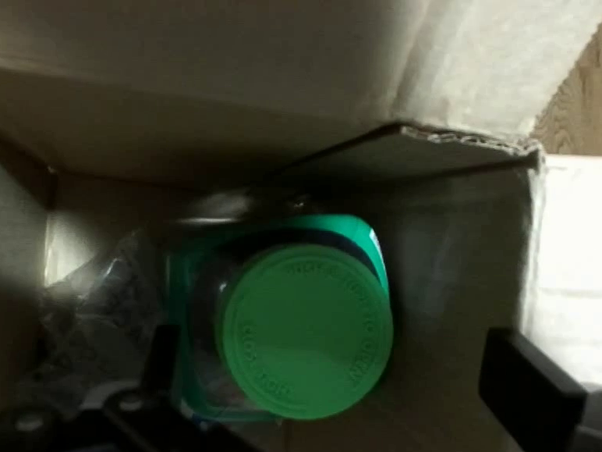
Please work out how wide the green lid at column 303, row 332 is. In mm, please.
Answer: 58
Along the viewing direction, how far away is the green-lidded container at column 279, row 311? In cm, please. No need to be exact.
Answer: 18
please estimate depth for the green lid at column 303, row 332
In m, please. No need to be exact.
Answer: 0.19
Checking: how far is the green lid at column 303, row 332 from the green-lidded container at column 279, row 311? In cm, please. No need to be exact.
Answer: 1
